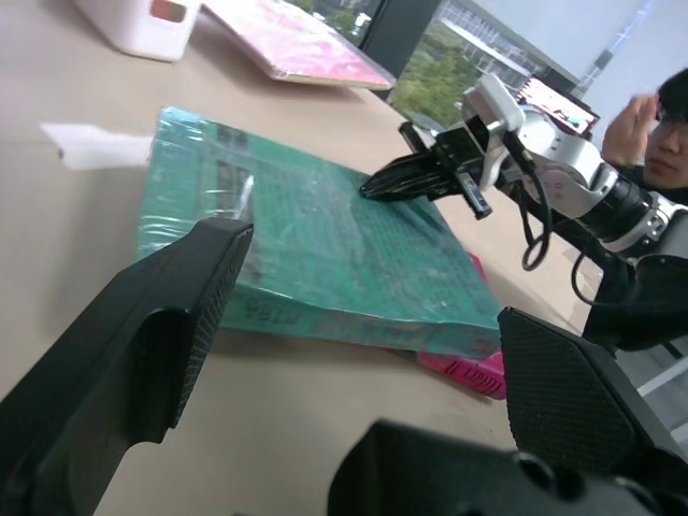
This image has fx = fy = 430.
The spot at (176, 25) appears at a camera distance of 0.42 m.
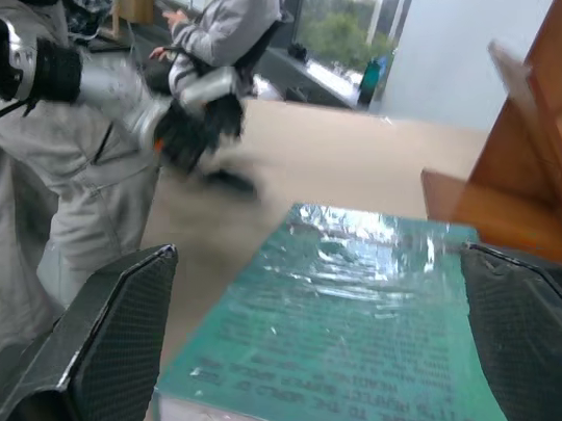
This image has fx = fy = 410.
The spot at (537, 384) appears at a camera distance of 0.07 m.
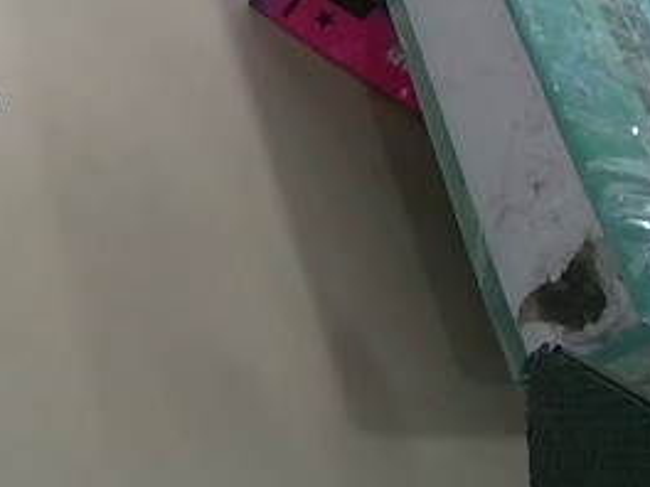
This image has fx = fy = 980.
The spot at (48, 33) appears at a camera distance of 0.20 m.
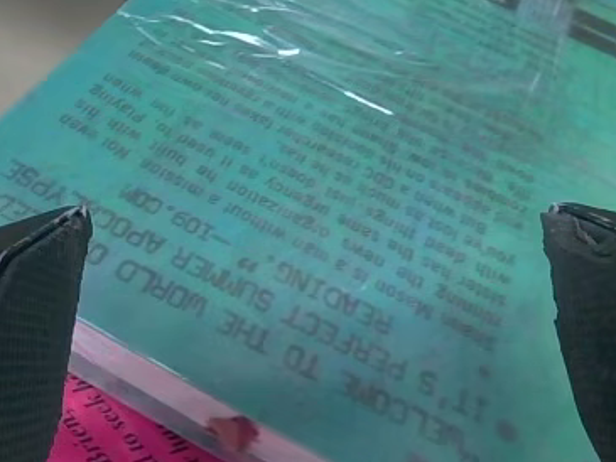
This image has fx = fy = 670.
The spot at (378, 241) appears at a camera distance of 0.16 m.
